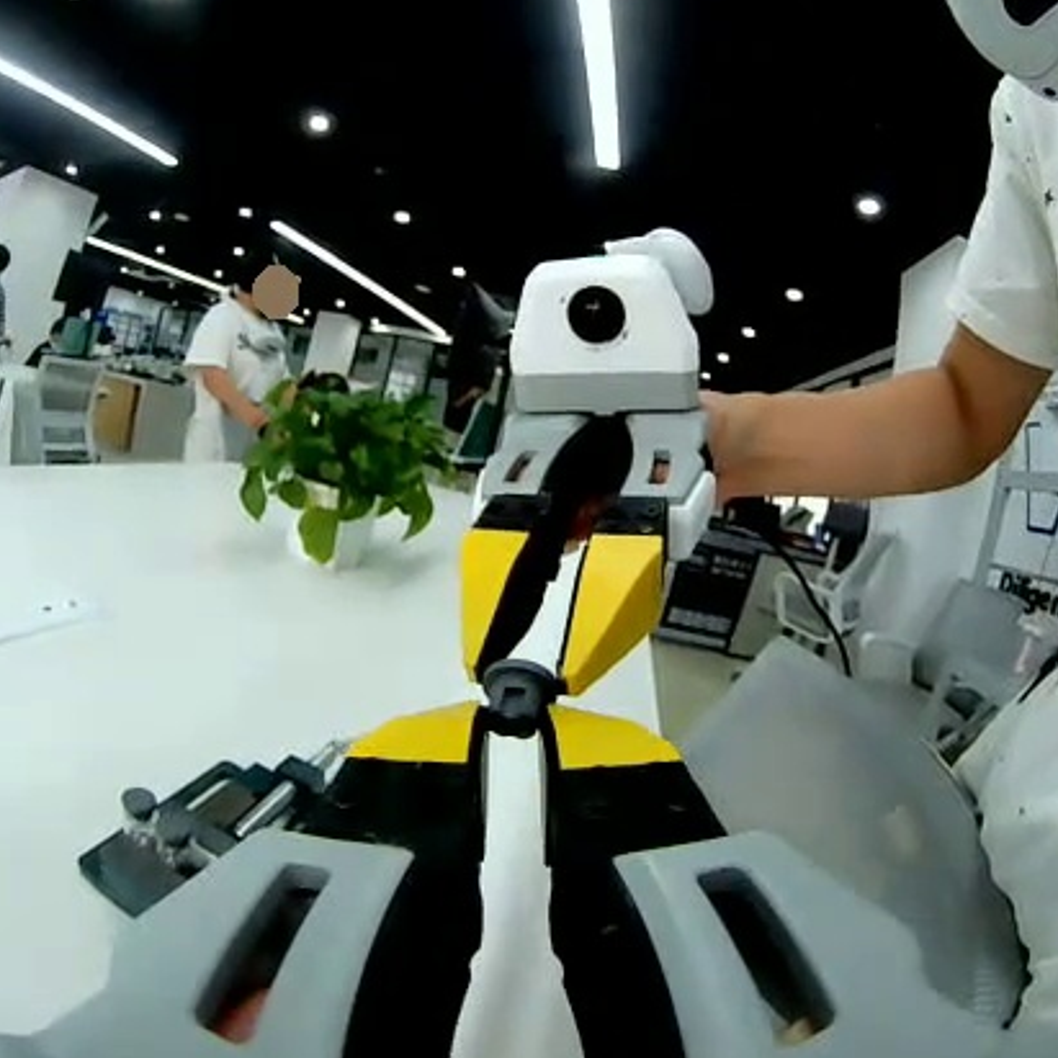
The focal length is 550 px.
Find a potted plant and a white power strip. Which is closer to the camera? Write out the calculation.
Potted plant: pixel (343, 456), depth ≈ 79.3 cm
White power strip: pixel (47, 611), depth ≈ 40.0 cm
Depths: 40.0 < 79.3
Closer: white power strip
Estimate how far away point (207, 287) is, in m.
5.328
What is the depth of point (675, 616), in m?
2.988
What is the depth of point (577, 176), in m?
3.317
